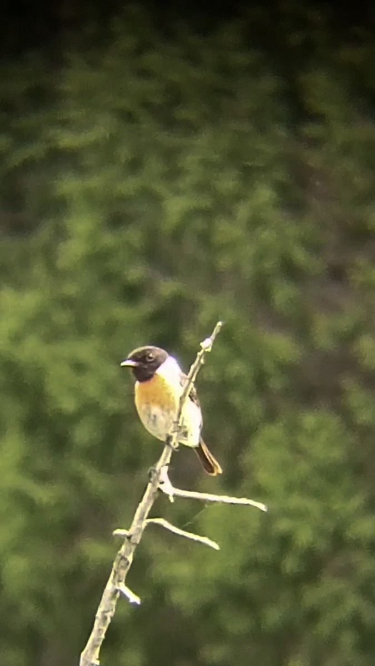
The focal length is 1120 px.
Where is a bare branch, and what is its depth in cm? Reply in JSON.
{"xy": [205, 495], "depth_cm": 86.0}
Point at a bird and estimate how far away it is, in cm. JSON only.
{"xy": [166, 400], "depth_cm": 95.1}
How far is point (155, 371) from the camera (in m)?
0.96
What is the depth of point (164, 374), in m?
0.96
